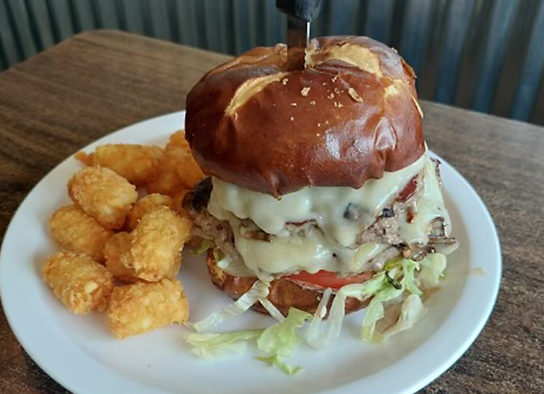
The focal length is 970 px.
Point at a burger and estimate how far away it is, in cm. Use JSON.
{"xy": [316, 178], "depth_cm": 43.2}
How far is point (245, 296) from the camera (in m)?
0.483
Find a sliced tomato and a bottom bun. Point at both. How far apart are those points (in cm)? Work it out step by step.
Sliced tomato: pixel (329, 278), depth ≈ 47.5 cm
Bottom bun: pixel (278, 291), depth ≈ 48.8 cm
Gap in the image plane ≈ 2.6 cm
Depth gap = 48.8 − 47.5 = 1.3 cm
Distance = √(gap in the image plane² + depth gap²) = √(2.6² + 1.3²) = 2.9 cm
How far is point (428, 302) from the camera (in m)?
0.489
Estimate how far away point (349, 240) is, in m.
0.453
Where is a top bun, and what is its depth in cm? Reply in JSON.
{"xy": [306, 116], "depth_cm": 43.1}
